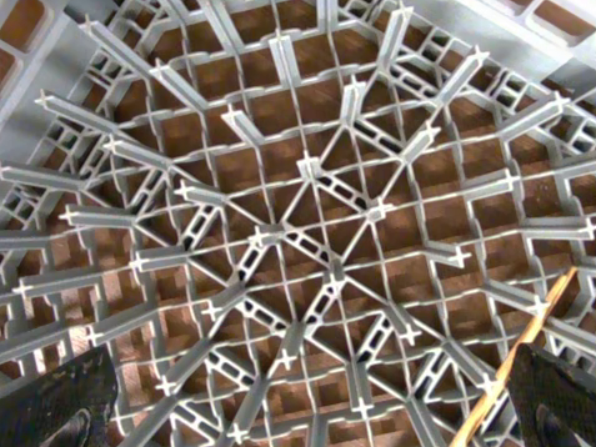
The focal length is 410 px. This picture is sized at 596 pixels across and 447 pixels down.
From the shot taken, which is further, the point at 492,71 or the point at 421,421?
the point at 492,71

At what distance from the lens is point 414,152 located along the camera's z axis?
0.936 feet

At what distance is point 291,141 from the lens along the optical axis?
32.8 centimetres

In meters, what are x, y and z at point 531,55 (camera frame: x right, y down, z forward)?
(0.165, -0.119, 0.277)

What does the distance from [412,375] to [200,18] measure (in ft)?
1.098

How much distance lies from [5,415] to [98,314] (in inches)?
11.13

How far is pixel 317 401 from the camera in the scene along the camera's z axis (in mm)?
327

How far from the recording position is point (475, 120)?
1.048ft

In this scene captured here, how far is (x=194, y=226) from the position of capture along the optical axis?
0.328 m

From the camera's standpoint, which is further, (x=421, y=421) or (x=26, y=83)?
(x=26, y=83)

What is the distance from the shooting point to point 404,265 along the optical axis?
0.323m

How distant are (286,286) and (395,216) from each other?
10.2 cm

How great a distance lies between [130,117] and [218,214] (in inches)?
4.35

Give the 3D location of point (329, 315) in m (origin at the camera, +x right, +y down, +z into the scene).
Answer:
(0.025, 0.073, 0.320)

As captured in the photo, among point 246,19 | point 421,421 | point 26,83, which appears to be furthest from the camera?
point 246,19

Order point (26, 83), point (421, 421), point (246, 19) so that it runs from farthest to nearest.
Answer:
point (246, 19), point (26, 83), point (421, 421)

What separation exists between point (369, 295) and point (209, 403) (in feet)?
0.510

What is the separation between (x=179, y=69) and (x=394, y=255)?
0.230 m

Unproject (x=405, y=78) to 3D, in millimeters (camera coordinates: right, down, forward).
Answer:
(84, -114, 313)

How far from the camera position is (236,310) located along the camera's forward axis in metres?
0.328

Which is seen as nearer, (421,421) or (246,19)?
(421,421)

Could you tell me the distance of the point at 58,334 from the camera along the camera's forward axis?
320 mm

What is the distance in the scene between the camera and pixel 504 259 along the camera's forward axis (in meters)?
0.317
